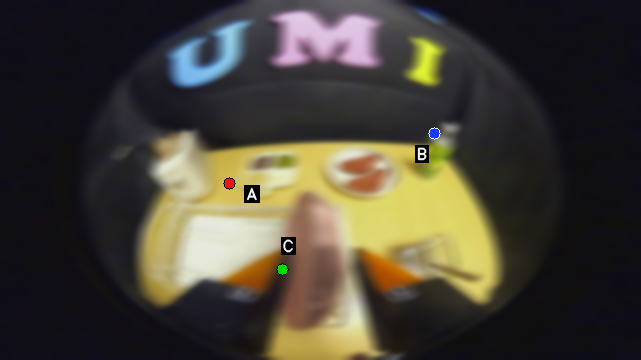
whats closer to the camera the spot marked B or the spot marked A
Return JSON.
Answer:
{"result": "spot marked A"}
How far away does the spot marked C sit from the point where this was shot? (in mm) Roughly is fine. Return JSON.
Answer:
{"result_mm": 108}
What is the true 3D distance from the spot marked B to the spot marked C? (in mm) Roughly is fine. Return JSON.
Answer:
{"result_mm": 891}
